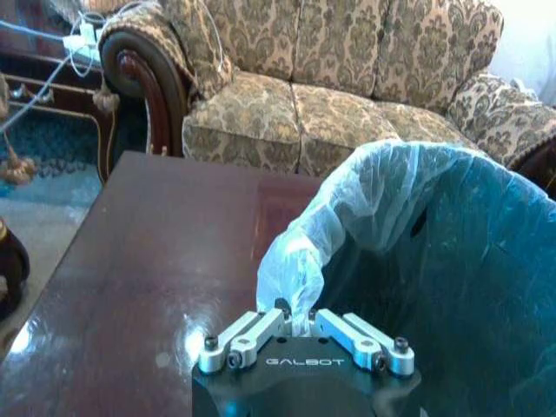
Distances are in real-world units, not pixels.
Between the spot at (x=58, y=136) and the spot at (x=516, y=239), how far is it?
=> 2.002 metres
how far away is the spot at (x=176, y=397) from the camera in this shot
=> 0.425 metres
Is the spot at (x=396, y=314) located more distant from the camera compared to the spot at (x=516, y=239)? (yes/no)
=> yes
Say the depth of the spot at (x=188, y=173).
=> 0.817 metres
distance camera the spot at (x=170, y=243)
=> 0.630 metres
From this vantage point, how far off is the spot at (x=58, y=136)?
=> 1.570 metres
